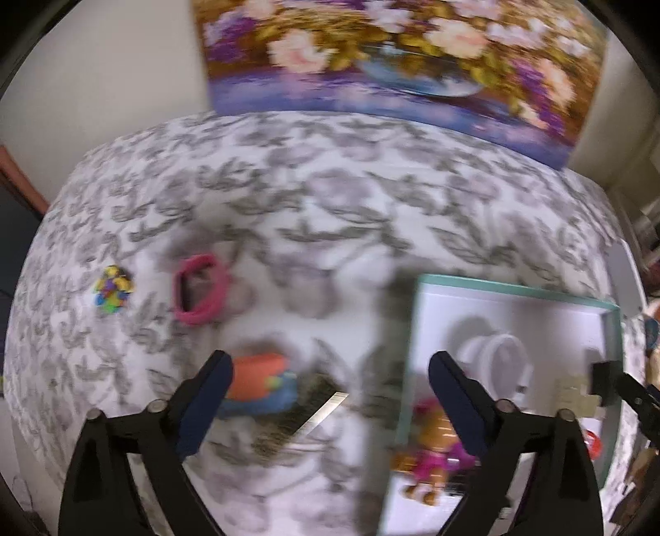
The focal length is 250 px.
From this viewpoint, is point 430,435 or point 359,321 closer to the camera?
point 430,435

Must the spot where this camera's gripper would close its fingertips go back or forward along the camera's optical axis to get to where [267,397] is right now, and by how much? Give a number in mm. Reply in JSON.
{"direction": "forward", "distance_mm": 27}

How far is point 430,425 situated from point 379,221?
0.579 feet

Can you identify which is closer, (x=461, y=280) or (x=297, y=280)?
(x=461, y=280)

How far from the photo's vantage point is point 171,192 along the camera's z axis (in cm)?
26.1

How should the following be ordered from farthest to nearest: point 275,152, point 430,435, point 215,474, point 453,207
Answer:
point 275,152, point 453,207, point 215,474, point 430,435

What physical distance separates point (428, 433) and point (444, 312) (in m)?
0.099

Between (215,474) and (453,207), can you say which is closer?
(215,474)

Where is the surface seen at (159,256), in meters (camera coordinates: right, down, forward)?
(-0.176, -0.028, 0.220)

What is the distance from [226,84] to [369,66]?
0.213m

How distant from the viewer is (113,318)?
0.658ft

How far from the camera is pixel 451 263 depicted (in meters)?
0.209

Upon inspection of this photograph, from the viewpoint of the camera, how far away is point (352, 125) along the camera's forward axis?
287 millimetres

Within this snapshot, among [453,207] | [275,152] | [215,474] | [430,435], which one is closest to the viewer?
[430,435]

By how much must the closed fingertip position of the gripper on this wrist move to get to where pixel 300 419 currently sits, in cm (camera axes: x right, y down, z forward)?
(-1.9, 5.9, 2.4)

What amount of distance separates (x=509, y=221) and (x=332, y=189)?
200 mm

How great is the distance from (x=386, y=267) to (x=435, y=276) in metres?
0.045

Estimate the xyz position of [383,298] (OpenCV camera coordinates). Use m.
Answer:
(0.043, 0.013, 0.200)

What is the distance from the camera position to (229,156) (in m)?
0.277

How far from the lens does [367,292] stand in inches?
7.96

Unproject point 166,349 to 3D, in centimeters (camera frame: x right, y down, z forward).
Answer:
(-14.7, 6.0, 18.9)

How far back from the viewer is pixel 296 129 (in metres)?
0.289

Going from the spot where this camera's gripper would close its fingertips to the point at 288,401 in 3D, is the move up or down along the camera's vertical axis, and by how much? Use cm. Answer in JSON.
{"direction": "down", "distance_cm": 4.6}

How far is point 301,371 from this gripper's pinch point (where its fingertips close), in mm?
63

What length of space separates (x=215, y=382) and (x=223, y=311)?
0.119 m

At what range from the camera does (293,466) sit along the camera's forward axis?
0.154 metres

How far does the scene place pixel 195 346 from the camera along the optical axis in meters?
0.191
